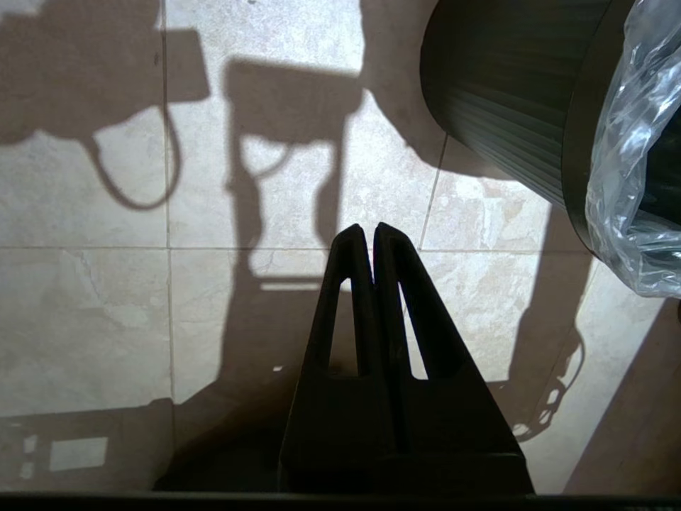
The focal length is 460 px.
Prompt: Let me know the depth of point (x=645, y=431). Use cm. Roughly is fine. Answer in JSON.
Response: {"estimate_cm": 94}

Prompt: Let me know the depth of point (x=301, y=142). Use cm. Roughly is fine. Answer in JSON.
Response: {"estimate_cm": 50}

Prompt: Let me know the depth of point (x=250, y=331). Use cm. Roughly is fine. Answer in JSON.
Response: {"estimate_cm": 58}

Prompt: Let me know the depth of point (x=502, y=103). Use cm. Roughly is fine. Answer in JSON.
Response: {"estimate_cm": 35}

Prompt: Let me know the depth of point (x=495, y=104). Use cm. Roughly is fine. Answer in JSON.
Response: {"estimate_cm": 36}

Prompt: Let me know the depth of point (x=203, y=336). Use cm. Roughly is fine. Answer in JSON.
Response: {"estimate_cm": 57}

